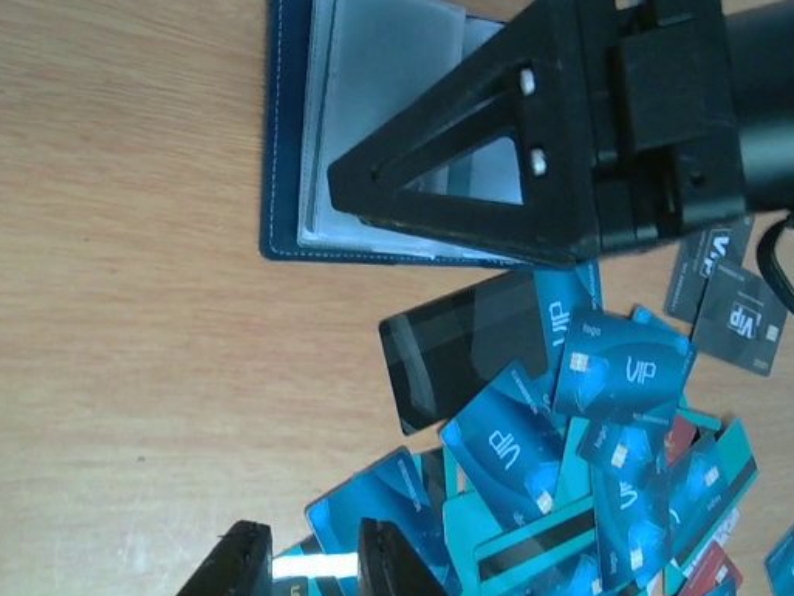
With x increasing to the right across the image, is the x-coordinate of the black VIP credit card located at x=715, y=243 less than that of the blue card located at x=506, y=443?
no
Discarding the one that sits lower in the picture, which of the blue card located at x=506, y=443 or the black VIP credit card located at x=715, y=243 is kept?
the black VIP credit card
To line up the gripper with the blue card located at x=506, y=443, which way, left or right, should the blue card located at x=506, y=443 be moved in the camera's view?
left
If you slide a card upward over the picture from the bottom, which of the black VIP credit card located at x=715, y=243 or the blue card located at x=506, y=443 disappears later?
the black VIP credit card
